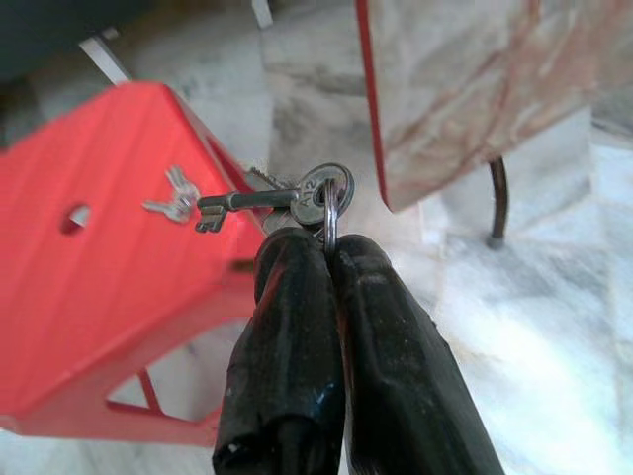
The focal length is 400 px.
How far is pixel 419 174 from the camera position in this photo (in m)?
0.49

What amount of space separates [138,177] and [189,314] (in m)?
0.14

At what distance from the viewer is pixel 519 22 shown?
1.130 feet

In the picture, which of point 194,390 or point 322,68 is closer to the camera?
point 194,390

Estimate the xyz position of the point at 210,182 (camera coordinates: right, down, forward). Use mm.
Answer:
(-94, -46, 356)

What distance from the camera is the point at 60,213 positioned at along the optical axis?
1.230 feet

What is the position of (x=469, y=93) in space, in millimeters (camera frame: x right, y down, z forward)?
(153, -140, 396)

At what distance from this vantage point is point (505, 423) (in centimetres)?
63.7

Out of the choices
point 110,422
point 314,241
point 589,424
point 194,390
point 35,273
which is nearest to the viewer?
point 314,241

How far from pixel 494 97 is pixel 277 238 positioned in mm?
416

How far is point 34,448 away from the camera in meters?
0.77

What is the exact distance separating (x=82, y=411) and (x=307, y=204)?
14.30 inches

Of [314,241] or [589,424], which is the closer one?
[314,241]

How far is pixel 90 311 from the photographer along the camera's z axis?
0.33 metres

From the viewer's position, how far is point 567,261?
71.1cm

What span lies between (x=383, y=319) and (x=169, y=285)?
288 mm

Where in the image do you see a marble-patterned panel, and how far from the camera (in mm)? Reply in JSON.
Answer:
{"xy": [476, 90], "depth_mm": 397}

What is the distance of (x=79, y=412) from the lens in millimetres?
355
